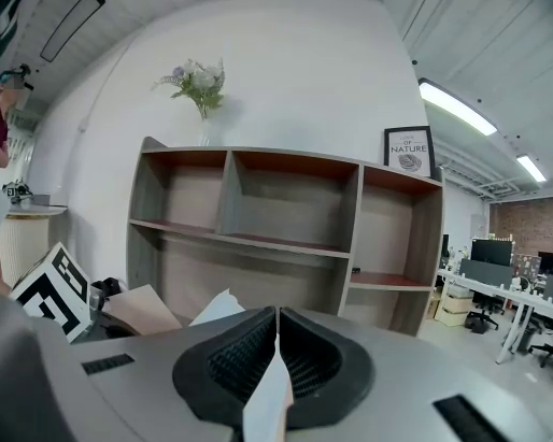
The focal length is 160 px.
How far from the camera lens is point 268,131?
513 mm

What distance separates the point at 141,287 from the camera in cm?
37.6

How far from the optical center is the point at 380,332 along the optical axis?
0.06 m

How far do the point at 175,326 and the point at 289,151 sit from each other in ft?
1.81

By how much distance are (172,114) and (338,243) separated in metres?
0.82

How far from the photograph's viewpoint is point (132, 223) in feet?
1.30

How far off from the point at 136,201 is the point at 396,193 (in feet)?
2.74

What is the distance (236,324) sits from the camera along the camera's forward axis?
7.8 centimetres

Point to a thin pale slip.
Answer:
(266, 408)

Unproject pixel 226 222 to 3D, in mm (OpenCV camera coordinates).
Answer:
(-127, 2, 403)

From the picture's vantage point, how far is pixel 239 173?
0.45 m

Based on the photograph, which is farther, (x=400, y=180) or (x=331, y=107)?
(x=331, y=107)

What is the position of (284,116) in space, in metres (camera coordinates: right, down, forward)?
(0.027, -0.361, 0.511)

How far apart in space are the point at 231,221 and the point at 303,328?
1.287ft

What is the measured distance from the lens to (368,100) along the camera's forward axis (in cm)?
48.8

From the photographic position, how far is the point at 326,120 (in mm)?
497

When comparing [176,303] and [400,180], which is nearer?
[400,180]

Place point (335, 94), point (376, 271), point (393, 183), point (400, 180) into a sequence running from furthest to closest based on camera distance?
point (335, 94)
point (376, 271)
point (393, 183)
point (400, 180)
